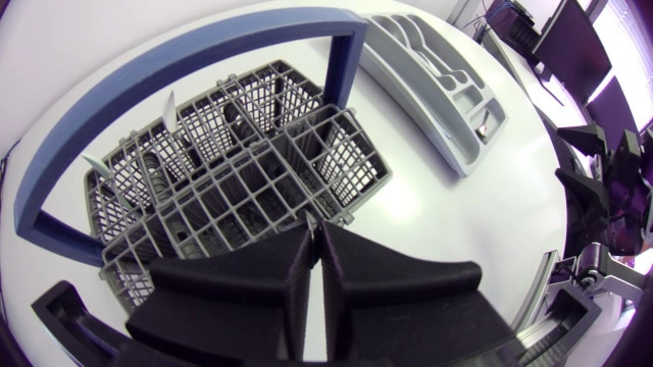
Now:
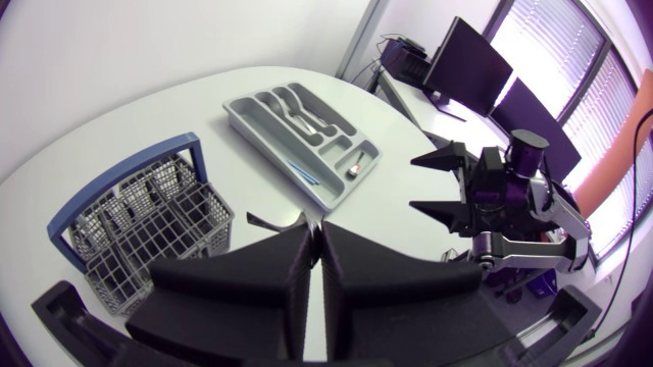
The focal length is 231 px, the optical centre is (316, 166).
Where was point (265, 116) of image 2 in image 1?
[387, 44]
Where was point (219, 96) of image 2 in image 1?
hidden
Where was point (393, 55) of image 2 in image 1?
[501, 14]
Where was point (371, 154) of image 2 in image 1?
[497, 116]
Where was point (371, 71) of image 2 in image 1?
[474, 28]
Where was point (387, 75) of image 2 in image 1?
[493, 35]
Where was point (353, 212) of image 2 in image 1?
[483, 183]
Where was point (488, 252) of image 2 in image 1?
[595, 266]
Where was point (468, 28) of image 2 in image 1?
[577, 7]
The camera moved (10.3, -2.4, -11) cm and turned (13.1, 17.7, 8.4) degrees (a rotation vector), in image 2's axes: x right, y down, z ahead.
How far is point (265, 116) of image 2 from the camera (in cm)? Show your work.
Same point in image 1: (387, 44)
Lens distortion: too large to triangulate
Estimated depth ≈ 55.8 cm
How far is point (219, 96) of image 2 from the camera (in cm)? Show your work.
Same point in image 1: hidden, so can't triangulate
Estimated depth ≈ 61.6 cm
